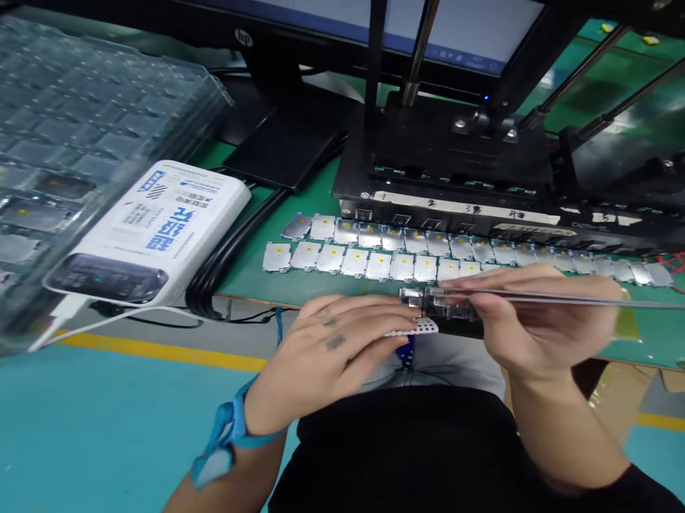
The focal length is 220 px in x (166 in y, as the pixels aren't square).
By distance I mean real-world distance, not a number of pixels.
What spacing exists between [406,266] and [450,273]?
44mm

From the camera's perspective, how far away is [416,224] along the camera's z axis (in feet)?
0.708

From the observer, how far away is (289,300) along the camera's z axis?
20.0 centimetres

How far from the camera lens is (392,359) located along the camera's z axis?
41.2cm

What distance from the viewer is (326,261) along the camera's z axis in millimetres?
209

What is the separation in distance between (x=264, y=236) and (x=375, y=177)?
0.405ft

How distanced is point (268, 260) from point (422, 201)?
148mm

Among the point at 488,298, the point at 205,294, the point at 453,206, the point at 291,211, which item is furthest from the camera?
the point at 291,211

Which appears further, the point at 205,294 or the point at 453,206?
the point at 205,294

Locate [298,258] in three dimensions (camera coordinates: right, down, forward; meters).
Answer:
(-0.038, 0.002, 0.212)

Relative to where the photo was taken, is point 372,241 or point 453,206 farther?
point 372,241

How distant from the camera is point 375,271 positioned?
203 mm

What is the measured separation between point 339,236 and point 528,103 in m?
0.232

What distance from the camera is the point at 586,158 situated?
15.6cm

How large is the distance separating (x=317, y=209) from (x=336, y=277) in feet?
0.302

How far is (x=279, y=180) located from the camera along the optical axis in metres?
0.225

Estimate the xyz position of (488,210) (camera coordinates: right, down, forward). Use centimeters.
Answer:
(12.1, -5.1, 16.7)

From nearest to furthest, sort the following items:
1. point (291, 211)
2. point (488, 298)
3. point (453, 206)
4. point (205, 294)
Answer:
point (488, 298) < point (453, 206) < point (205, 294) < point (291, 211)

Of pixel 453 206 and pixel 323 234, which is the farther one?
pixel 323 234

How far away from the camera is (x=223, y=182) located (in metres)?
0.205

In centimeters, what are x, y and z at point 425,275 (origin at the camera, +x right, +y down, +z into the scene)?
(7.7, 2.4, 19.9)

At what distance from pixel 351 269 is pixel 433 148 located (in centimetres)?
14.5

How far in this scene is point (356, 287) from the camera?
0.658 feet
